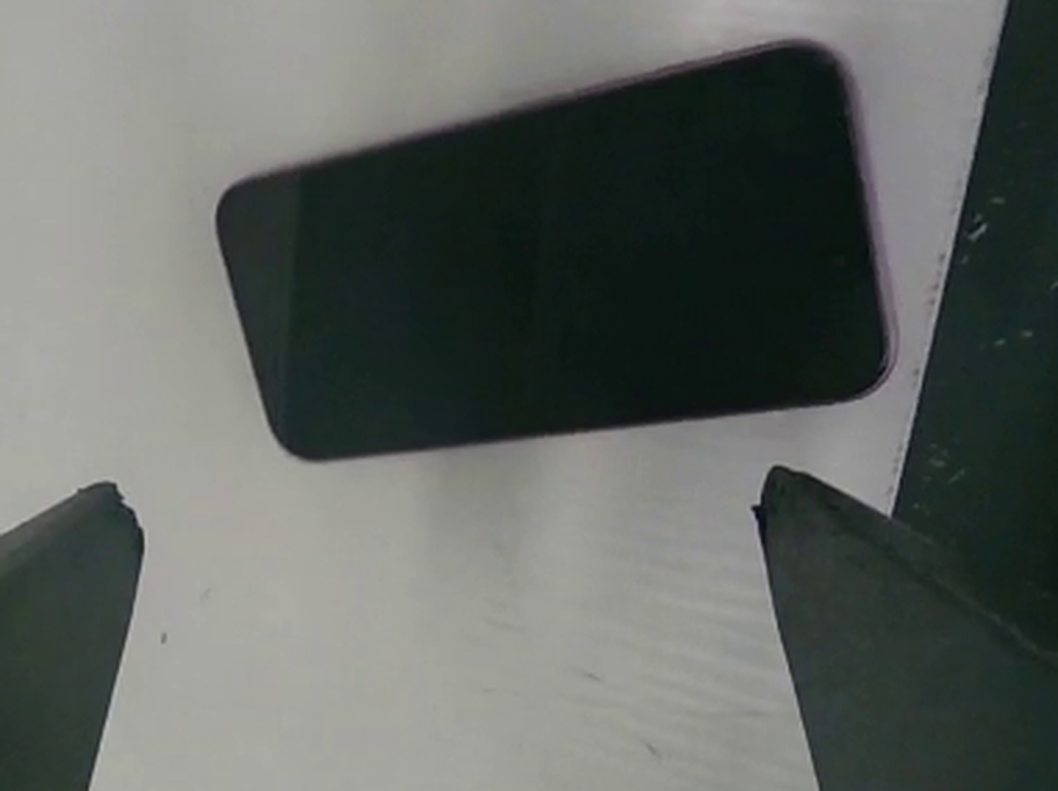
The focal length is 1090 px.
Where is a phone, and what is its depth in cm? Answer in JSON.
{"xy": [642, 251], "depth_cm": 21.9}
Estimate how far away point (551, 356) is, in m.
0.233
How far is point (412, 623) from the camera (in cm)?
27.6
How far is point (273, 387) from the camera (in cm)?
26.4
